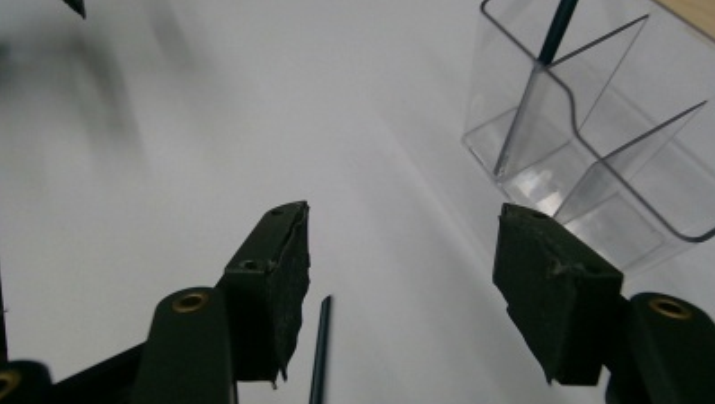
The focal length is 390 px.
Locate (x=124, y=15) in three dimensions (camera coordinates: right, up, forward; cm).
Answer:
(-23.1, 18.6, 38.8)

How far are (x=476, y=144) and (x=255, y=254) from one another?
20.1 centimetres

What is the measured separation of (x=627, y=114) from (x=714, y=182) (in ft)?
0.208

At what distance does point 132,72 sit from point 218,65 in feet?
0.271

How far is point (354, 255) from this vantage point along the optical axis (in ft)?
0.780

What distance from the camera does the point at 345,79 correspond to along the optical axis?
303mm

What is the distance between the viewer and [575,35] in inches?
11.54

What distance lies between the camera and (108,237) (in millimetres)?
274

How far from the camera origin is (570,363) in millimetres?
69

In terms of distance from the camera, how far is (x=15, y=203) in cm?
30.0

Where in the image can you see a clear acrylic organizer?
(613, 155)

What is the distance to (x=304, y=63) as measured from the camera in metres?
0.318

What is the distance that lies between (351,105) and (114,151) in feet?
0.628

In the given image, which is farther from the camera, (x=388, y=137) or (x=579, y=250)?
(x=388, y=137)

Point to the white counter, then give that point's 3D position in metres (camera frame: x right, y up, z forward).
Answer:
[209,121], at (-0.116, 0.063, 0.307)

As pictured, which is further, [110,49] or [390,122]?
[110,49]

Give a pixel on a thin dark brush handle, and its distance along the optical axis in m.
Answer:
[320, 358], 0.213 m

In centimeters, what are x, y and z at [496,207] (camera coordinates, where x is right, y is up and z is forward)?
(8.5, -0.3, 23.8)

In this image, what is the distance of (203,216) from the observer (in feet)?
0.882

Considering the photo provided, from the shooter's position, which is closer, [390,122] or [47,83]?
[390,122]
